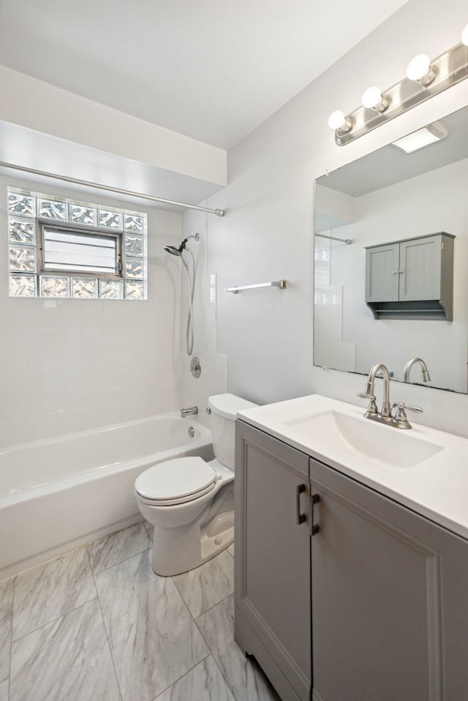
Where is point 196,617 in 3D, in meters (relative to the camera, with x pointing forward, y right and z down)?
(1.39, -0.17, 1.19)

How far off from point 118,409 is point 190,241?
155 cm

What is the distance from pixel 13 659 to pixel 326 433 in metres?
1.50

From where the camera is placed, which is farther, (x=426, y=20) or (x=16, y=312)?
(x=16, y=312)

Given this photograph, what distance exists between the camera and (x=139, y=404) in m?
2.75

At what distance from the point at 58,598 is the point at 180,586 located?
57 centimetres

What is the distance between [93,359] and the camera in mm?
2504

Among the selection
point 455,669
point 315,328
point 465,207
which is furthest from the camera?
point 315,328

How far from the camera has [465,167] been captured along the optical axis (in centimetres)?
103

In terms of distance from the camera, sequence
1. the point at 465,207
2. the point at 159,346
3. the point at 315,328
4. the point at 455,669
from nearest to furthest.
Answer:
the point at 455,669
the point at 465,207
the point at 315,328
the point at 159,346

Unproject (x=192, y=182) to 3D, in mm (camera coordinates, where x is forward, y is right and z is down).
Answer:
(2135, -281, -1140)

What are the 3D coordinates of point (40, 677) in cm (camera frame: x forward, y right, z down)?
(115, -71, 120)

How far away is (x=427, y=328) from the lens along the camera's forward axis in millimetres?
1147

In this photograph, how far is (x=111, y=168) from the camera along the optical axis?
6.33 ft

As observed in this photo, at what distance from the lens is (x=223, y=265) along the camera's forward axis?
225cm

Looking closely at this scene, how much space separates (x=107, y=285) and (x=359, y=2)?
2.18 m

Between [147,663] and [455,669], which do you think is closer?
[455,669]

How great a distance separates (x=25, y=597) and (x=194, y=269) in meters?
2.27

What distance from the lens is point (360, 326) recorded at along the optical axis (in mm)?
1377

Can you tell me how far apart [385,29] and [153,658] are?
2.60 meters

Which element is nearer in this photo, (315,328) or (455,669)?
(455,669)

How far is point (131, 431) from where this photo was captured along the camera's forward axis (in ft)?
8.59

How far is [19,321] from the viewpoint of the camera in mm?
2199
